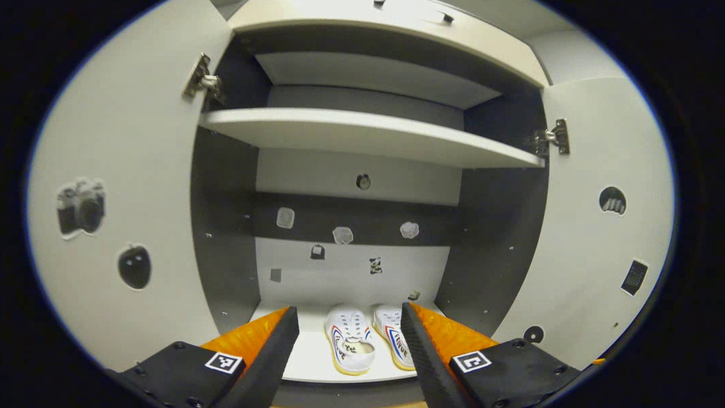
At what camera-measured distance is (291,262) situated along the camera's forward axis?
46.6 centimetres

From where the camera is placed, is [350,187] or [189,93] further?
[350,187]

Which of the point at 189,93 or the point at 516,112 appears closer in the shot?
the point at 189,93

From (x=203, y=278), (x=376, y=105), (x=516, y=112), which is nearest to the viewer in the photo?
(x=203, y=278)

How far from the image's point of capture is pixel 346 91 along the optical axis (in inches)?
16.74

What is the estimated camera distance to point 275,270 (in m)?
0.462

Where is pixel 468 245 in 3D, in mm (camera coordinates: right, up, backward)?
(251, -109, -458)

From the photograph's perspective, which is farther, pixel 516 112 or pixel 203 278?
pixel 516 112

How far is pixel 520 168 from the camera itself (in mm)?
333

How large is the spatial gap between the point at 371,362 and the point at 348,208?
13.95 inches

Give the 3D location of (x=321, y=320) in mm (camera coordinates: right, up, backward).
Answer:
(-90, -307, -429)

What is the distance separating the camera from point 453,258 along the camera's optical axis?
1.679ft

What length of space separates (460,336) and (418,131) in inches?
9.06

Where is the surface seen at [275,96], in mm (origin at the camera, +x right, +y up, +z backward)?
(-190, 278, -404)

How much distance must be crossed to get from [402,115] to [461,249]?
1.274 feet

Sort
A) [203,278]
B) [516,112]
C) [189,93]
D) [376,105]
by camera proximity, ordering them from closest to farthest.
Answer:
1. [189,93]
2. [203,278]
3. [516,112]
4. [376,105]

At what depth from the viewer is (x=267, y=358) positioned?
0.233 feet

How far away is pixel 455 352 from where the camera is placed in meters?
0.077

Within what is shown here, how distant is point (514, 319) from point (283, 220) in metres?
0.552

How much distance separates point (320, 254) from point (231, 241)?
0.210 meters

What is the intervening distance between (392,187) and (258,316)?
18.22 inches

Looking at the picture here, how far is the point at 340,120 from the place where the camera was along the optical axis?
0.215 meters

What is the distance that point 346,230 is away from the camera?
0.478 metres
